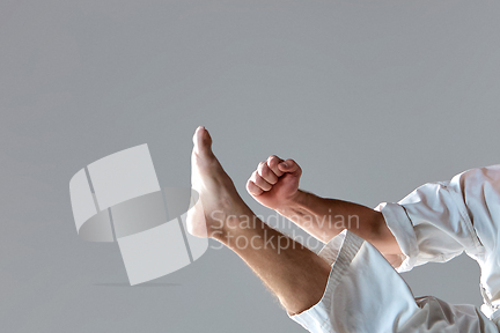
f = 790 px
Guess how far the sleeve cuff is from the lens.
The depth is 1.68 m.
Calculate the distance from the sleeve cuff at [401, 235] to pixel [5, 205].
My estimate is 1.05 m.
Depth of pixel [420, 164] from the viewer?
Depth: 2.21 m.
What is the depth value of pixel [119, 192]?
Somewhere near 1.73 m.
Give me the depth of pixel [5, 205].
Close to 2.10 m.
